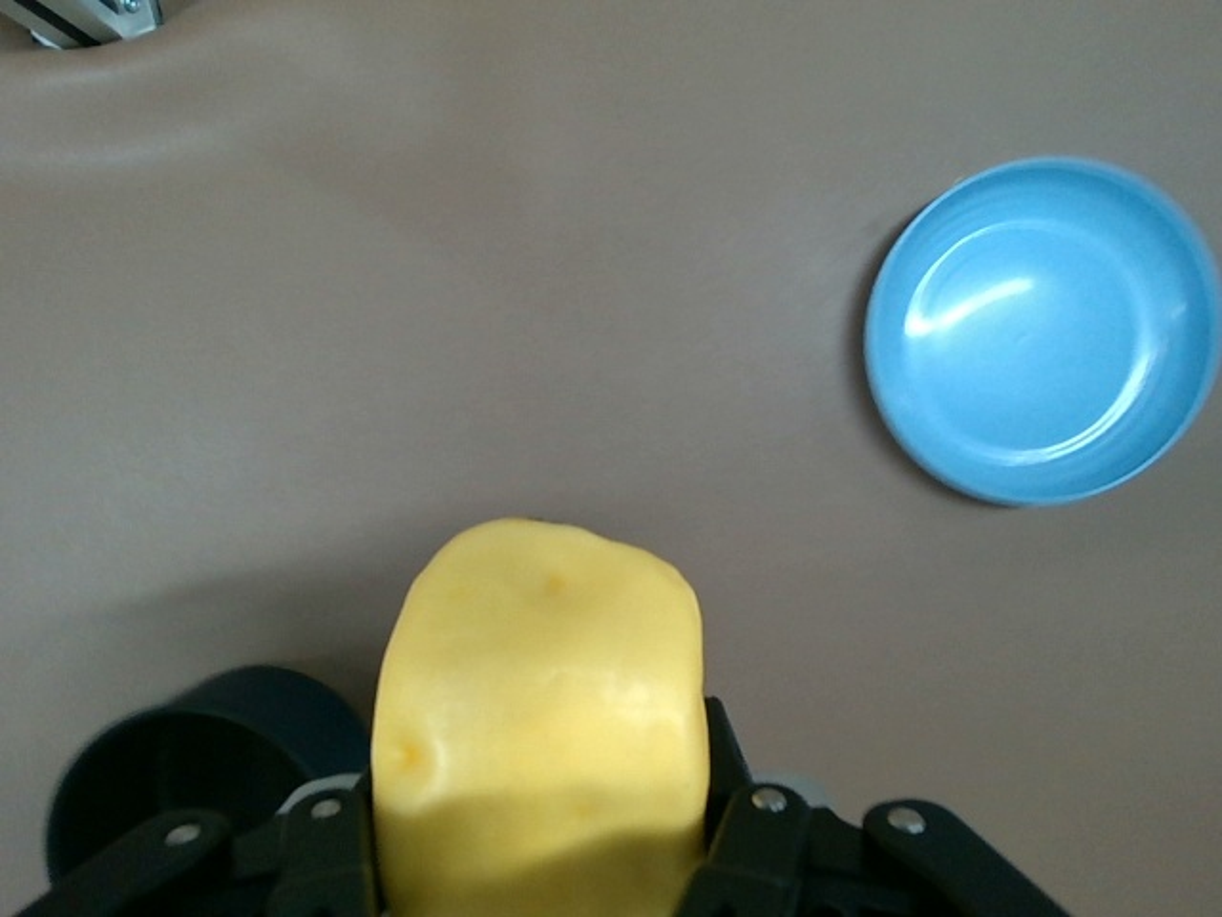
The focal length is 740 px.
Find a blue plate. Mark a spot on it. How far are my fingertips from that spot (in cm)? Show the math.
Where the fingertips would meet: at (566, 730), depth ≈ 16.4 cm
Blue plate: at (1041, 329), depth ≈ 43.8 cm
Ahead = object depth - fingertip depth = 43.8 - 16.4 = 27.4 cm
Right of the fingertips ≈ 26.6 cm
Down from the fingertips ≈ -13.9 cm
Total distance = √(ahead² + right² + down²) = √(27.4² + 26.6² + (-13.9)²) = 40.6 cm
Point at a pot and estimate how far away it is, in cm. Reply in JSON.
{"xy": [193, 765], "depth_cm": 49.4}
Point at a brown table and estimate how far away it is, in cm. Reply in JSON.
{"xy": [478, 287], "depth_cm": 46.3}
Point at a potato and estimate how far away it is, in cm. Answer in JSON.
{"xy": [539, 717], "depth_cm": 10.8}
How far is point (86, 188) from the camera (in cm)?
47.2
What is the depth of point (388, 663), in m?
0.117
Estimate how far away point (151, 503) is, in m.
0.484
